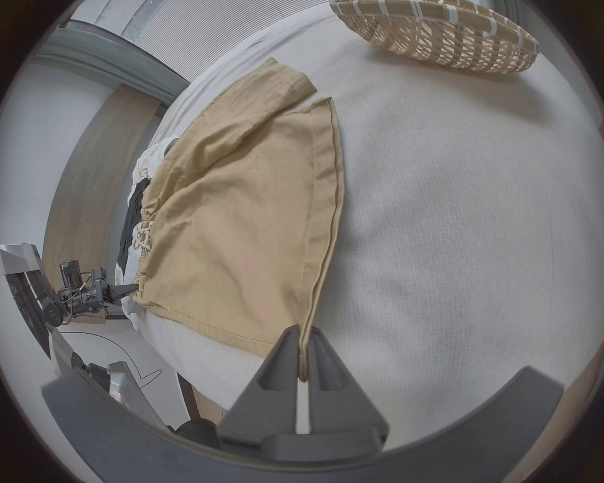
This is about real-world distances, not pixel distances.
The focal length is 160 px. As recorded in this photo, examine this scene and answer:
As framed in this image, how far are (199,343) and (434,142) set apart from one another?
334mm

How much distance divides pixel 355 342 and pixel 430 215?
10.0 centimetres

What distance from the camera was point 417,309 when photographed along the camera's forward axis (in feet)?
0.28

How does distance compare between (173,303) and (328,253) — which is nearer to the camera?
(328,253)

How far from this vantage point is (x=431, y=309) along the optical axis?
8.1 centimetres

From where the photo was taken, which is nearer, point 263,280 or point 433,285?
point 433,285

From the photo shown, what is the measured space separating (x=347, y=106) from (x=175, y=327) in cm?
38.1

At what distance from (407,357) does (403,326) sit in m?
0.02

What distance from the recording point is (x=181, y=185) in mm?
232

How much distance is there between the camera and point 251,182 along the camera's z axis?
6.18 inches

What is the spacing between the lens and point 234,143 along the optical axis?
17.5 cm

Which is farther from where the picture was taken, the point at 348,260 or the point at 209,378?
the point at 209,378

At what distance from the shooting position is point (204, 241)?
0.599 ft

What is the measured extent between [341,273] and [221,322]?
0.445 feet

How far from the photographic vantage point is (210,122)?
23.6 centimetres

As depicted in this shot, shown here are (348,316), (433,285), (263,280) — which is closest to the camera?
(433,285)

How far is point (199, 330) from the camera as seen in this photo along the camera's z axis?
169 millimetres

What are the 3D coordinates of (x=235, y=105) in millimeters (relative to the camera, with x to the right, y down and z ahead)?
(-111, -230, 212)

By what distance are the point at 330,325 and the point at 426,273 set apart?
0.246 feet

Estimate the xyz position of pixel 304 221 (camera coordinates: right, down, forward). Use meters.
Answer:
(0.002, -0.016, 0.127)

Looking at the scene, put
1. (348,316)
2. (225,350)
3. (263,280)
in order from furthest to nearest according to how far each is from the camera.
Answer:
(225,350)
(263,280)
(348,316)

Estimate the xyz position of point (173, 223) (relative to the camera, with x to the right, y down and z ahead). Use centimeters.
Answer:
(-21.4, -3.2, 22.9)

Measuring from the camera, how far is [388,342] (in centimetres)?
9.0
